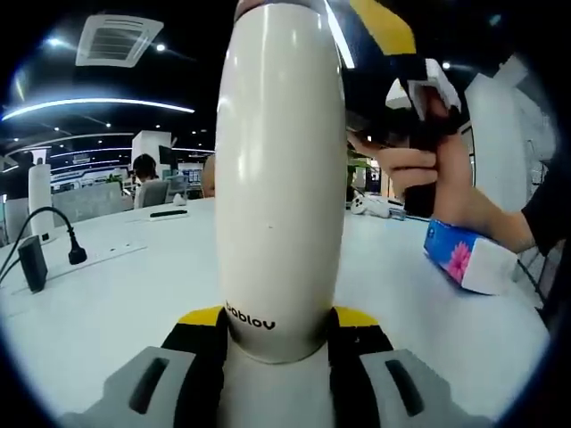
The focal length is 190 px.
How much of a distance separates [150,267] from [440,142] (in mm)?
338

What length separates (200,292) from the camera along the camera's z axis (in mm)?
154

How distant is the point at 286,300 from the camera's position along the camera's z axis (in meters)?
0.08

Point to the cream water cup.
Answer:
(281, 178)

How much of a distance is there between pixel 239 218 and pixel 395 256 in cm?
24.6

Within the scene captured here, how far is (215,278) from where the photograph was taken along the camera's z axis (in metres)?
0.18

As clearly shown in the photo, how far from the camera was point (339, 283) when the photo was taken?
18.3 centimetres

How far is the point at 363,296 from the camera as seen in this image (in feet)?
0.51

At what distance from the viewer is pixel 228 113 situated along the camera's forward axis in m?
0.07

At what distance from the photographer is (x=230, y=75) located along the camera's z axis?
67 millimetres

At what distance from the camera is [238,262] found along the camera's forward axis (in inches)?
3.13

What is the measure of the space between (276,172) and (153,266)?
0.735ft

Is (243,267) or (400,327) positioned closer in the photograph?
(243,267)

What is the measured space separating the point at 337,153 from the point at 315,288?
0.06m

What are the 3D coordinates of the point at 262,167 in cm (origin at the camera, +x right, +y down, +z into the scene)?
(-0.9, -2.0, 6.9)

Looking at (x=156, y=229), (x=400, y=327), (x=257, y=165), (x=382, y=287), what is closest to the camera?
(x=257, y=165)

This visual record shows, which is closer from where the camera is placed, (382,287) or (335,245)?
(335,245)

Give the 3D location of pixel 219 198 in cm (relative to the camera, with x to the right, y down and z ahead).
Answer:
(-3.1, -1.0, 8.1)
